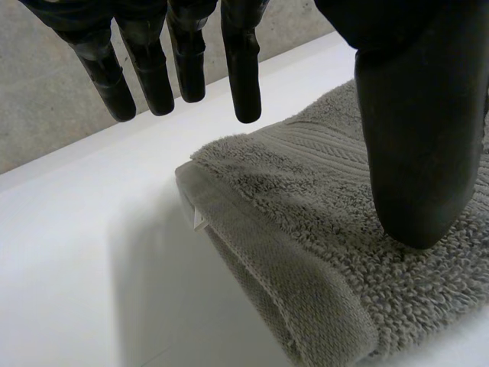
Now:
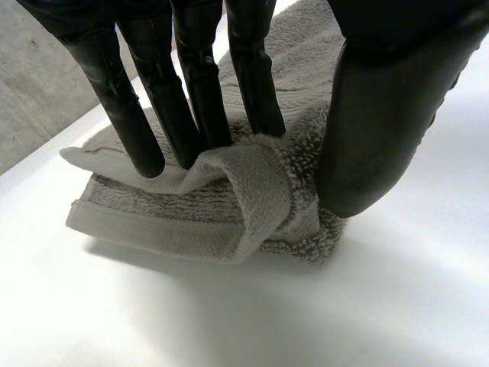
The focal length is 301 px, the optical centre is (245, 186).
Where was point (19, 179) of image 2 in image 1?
[218, 93]
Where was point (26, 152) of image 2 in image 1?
[217, 77]
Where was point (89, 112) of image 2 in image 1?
[275, 57]
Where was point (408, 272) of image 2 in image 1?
out of view
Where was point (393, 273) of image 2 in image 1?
out of view
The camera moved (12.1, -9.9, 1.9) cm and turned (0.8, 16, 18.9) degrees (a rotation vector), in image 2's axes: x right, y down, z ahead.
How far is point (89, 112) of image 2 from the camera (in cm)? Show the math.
Match in image 1: (275, 57)
Lens distortion: small
Without the rotation = (275, 57) rotated by (-0.8, -16, -18.9) degrees = (148, 69)
Shift in x = 148 − 89 = 59 px
Pixels from centre = 148 − 245 = -97 px
Depth = (focal length × move right − pixels from centre × move ahead) / shift = (301 × 12.1 − (-97) × 1.9) / 59 = (3642.1 − (-184.3)) / 59 = 3826.4 / 59 = 64.9 cm
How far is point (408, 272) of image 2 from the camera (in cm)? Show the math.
Match in image 1: out of view, so can't triangulate
Depth ≈ 19.8 cm
